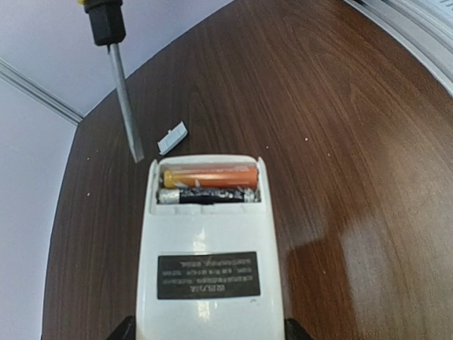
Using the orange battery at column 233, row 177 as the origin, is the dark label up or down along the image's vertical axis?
down
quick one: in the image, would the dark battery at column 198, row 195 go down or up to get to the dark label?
down
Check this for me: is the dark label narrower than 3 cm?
yep
